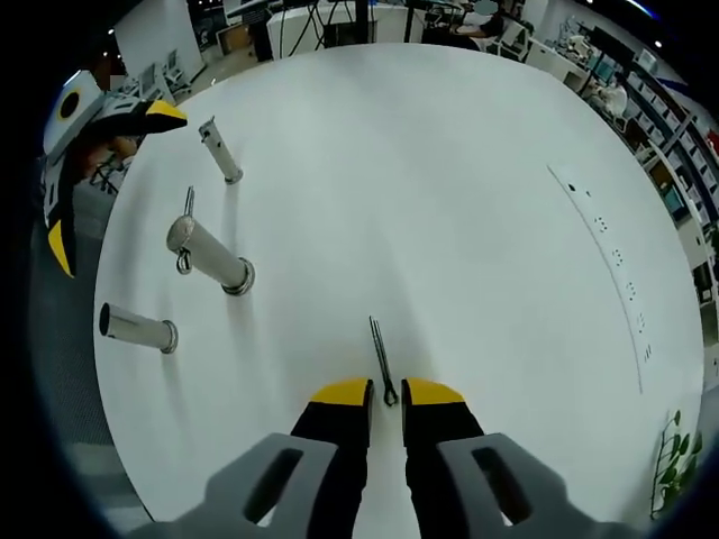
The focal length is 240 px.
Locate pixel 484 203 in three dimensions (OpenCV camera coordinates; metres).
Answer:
(0.089, -0.057, 0.171)

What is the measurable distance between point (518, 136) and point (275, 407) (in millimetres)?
355

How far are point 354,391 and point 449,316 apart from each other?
0.075m

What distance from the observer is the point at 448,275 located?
14.8 centimetres

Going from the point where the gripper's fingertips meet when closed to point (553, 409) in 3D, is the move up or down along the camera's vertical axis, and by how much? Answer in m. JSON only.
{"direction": "down", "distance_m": 0.037}

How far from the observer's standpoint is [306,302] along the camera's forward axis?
0.140 metres

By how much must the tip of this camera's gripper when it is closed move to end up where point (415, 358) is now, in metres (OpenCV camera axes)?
(0.020, -0.013, 0.004)

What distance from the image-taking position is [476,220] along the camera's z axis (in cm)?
16.5

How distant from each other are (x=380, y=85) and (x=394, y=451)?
0.371 metres

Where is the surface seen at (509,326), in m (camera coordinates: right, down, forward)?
(0.090, 0.034, 0.137)

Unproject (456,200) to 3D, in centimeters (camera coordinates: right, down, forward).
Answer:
(6.4, -5.7, 17.0)

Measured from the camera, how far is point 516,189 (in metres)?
0.180

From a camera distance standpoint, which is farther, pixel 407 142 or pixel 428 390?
pixel 407 142

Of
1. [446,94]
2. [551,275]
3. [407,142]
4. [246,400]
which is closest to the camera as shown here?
[246,400]

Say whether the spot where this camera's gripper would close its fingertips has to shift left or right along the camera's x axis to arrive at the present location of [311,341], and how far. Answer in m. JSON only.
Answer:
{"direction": "left", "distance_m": 0.040}

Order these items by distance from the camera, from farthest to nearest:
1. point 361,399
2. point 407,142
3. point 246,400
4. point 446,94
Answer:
point 446,94 → point 407,142 → point 246,400 → point 361,399

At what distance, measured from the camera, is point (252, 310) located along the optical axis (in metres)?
0.137

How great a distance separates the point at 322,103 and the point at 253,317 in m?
0.240

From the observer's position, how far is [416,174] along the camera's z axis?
17.8 cm

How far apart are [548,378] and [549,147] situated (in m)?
0.281

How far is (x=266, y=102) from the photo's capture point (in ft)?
0.742

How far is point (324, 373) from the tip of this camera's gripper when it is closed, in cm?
3.3

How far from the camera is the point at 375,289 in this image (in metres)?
0.144

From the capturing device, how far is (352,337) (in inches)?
5.25

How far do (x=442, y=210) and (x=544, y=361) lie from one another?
13.4cm

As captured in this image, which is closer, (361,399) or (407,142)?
(361,399)

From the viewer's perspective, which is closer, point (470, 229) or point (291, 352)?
point (291, 352)
